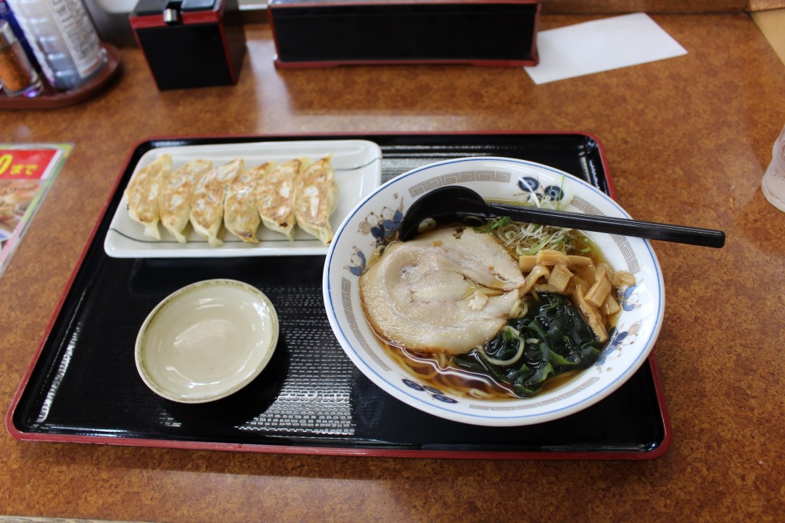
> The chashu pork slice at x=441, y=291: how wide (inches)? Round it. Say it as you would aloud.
four inches
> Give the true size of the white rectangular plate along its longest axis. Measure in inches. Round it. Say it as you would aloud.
nine inches
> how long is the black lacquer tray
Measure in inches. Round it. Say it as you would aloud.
sixteen inches
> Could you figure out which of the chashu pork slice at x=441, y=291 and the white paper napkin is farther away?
the white paper napkin
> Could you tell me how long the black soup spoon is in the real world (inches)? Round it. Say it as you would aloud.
eight inches
